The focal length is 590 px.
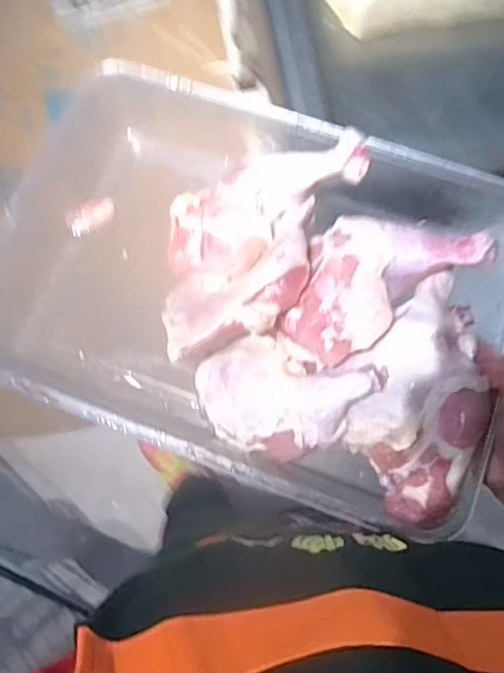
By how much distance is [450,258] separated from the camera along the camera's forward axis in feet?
1.512

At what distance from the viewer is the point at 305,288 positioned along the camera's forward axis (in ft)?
1.549

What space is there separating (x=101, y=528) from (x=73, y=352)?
102.4 cm

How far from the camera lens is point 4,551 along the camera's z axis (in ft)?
4.772

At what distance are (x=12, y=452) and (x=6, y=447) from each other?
0.024 metres

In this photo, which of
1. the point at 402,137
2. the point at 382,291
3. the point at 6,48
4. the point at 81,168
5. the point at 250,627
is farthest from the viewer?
the point at 6,48

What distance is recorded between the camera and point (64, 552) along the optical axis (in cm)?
142.7

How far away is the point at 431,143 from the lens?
2.924 feet

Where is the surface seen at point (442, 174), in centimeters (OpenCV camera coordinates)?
(16.0, -13.6, 49.0)

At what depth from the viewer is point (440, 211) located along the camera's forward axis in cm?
52.5

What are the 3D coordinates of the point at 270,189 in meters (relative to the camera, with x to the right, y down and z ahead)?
(0.016, -0.128, 0.506)

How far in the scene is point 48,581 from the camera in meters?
1.424

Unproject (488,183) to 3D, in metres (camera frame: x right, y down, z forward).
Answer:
(0.195, -0.127, 0.481)

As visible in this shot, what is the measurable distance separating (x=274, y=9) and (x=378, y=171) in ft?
1.298

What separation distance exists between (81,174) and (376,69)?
634 millimetres

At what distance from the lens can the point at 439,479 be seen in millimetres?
409

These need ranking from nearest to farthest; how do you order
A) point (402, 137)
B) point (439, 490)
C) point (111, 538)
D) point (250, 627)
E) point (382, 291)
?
1. point (250, 627)
2. point (439, 490)
3. point (382, 291)
4. point (402, 137)
5. point (111, 538)

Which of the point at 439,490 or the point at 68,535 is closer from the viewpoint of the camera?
the point at 439,490

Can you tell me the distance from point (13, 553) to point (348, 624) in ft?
4.555

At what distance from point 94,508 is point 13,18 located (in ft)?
4.698

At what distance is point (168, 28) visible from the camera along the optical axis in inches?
70.45

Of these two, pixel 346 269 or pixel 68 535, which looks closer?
pixel 346 269

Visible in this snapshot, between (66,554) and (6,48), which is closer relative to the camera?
(66,554)
